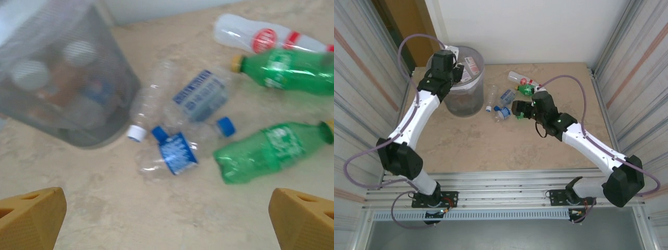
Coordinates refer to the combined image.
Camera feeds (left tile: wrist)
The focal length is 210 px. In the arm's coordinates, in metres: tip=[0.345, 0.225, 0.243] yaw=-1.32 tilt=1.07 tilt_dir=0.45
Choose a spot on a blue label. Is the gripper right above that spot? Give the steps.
Blue label: pixel (175, 154)
Going straight down, the gripper lands at: (227, 233)
Offset right in the image ≈ -0.049 m
Offset up in the image ≈ 0.098 m
Image right, in the arm's axes = (cos(yaw), sin(yaw)) = (cos(-1.32), sin(-1.32)) = (0.248, -0.969)
Image up, in the arm's axes = (-sin(yaw), cos(yaw)) = (0.969, 0.248)
Move = offset right × image right + offset up × image up = -0.049 × (0.248, -0.969) + 0.098 × (0.969, 0.248) = (0.083, 0.072) m
New position = tip + move = (0.345, 0.225) + (0.083, 0.072) = (0.428, 0.297) m
Length of the move = √(0.083² + 0.072²) = 0.110 m
Lined up (within 0.02 m)? 0.110 ≥ 0.02, so no
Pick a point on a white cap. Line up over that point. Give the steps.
White cap: pixel (136, 133)
Going straight down, the gripper lands at: (227, 233)
Offset right in the image ≈ -0.121 m
Offset up in the image ≈ 0.153 m
Image right, in the arm's axes = (cos(yaw), sin(yaw)) = (cos(-1.32), sin(-1.32)) = (0.248, -0.969)
Image up, in the arm's axes = (-sin(yaw), cos(yaw)) = (0.969, 0.248)
Move = offset right × image right + offset up × image up = -0.121 × (0.248, -0.969) + 0.153 × (0.969, 0.248) = (0.118, 0.155) m
New position = tip + move = (0.345, 0.225) + (0.118, 0.155) = (0.463, 0.380) m
Length of the move = √(0.118² + 0.155²) = 0.195 m
Already lined up (within 0.02 m)? 0.195 ≥ 0.02, so no
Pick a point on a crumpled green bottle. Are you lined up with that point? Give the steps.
Crumpled green bottle: pixel (266, 154)
Going straight down, the gripper lands at: (227, 233)
Offset right in the image ≈ 0.067 m
Offset up in the image ≈ 0.080 m
Image right, in the arm's axes = (cos(yaw), sin(yaw)) = (cos(-1.32), sin(-1.32)) = (0.248, -0.969)
Image up, in the arm's axes = (-sin(yaw), cos(yaw)) = (0.969, 0.248)
Move = offset right × image right + offset up × image up = 0.067 × (0.248, -0.969) + 0.080 × (0.969, 0.248) = (0.094, -0.045) m
New position = tip + move = (0.345, 0.225) + (0.094, -0.045) = (0.439, 0.180) m
Length of the move = √(0.094² + (-0.045)²) = 0.104 m
Lined up (within 0.02 m)? 0.104 ≥ 0.02, so no
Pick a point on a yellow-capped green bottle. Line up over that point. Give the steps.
Yellow-capped green bottle: pixel (293, 68)
Going straight down, the gripper lands at: (227, 233)
Offset right in the image ≈ 0.131 m
Offset up in the image ≈ 0.203 m
Image right, in the arm's axes = (cos(yaw), sin(yaw)) = (cos(-1.32), sin(-1.32)) = (0.248, -0.969)
Image up, in the arm's axes = (-sin(yaw), cos(yaw)) = (0.969, 0.248)
Move = offset right × image right + offset up × image up = 0.131 × (0.248, -0.969) + 0.203 × (0.969, 0.248) = (0.229, -0.077) m
New position = tip + move = (0.345, 0.225) + (0.229, -0.077) = (0.574, 0.148) m
Length of the move = √(0.229² + (-0.077)²) = 0.242 m
Already lined up (within 0.02 m)? 0.242 ≥ 0.02, so no
